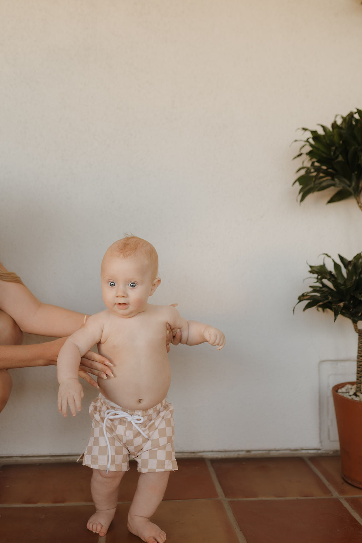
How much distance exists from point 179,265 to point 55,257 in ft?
1.83

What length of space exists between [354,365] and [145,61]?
168cm

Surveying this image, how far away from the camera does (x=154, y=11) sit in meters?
1.96

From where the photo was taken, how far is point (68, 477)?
186cm

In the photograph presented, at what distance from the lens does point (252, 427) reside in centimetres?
207

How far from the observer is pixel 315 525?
5.03 ft

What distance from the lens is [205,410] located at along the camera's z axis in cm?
206

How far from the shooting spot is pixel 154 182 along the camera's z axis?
2.01 meters

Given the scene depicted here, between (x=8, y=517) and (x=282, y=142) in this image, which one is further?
(x=282, y=142)

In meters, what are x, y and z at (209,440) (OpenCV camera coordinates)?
(0.13, 0.78, 2.06)

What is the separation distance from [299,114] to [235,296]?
884 mm

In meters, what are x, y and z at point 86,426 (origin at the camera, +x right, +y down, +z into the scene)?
(-0.43, 0.70, 2.02)

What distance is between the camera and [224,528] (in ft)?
4.94

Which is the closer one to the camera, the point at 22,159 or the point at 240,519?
the point at 240,519

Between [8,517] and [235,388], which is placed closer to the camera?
[8,517]

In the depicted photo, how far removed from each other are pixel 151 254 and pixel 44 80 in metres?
1.08

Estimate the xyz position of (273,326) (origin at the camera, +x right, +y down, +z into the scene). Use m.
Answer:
(0.43, 0.25, 2.08)

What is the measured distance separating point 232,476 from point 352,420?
554 millimetres

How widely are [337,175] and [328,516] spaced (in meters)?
1.29

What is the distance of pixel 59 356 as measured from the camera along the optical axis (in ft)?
4.38

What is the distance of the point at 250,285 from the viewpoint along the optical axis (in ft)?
6.77
